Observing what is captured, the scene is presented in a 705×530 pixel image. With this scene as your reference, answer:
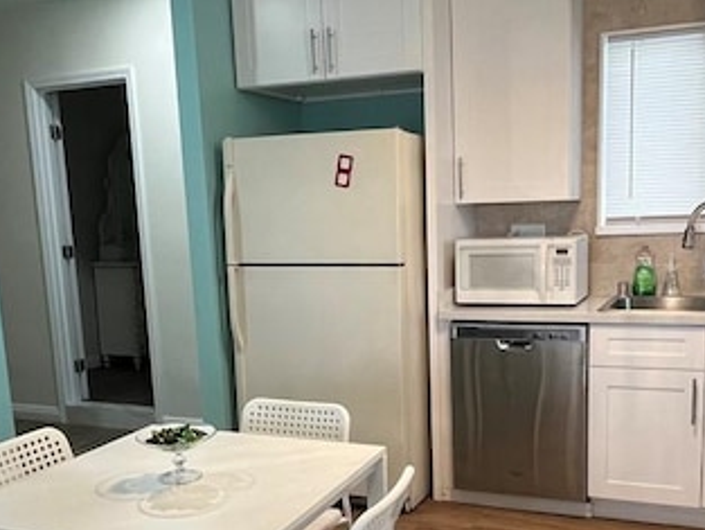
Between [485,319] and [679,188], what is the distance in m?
1.12

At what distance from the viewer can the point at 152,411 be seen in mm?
5140

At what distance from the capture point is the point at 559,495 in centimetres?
329

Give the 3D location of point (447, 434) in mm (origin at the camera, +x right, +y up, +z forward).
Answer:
(436, -779, 3522)

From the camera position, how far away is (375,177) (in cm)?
337

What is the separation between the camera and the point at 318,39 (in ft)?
12.0

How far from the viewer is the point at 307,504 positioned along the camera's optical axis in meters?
1.68

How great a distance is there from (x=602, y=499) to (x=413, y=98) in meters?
2.10

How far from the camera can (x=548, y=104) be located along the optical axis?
11.4 ft

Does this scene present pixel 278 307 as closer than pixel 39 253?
Yes

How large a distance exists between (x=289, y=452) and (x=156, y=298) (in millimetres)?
2986

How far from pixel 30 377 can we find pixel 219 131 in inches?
106

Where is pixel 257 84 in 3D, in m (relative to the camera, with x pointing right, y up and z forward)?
(-0.43, 0.82, 3.81)

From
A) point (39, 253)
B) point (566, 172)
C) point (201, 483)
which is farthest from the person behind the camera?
point (39, 253)

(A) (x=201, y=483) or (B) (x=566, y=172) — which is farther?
(B) (x=566, y=172)

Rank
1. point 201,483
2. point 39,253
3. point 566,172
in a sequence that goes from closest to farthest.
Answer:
point 201,483 → point 566,172 → point 39,253

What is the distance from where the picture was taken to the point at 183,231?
4765 mm

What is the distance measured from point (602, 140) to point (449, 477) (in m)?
1.72

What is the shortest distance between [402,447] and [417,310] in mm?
619

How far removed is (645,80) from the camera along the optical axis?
3.64 m

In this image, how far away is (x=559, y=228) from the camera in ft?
12.5

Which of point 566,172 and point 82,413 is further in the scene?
point 82,413

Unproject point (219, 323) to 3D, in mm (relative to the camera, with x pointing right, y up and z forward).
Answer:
(-614, -282, 3690)
